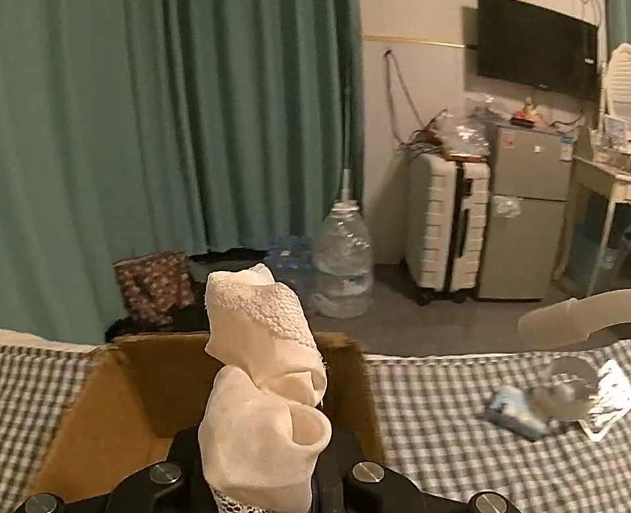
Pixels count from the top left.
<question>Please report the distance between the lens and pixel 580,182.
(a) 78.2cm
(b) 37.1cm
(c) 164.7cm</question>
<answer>c</answer>
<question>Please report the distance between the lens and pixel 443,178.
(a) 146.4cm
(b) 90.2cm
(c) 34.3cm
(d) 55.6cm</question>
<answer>a</answer>
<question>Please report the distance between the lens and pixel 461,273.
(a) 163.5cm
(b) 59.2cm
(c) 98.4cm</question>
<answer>a</answer>
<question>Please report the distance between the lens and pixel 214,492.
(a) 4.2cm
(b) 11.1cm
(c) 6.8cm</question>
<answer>c</answer>
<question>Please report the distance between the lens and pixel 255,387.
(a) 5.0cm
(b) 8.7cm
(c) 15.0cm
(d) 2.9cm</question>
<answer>b</answer>
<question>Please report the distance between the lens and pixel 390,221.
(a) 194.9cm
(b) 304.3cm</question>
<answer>a</answer>
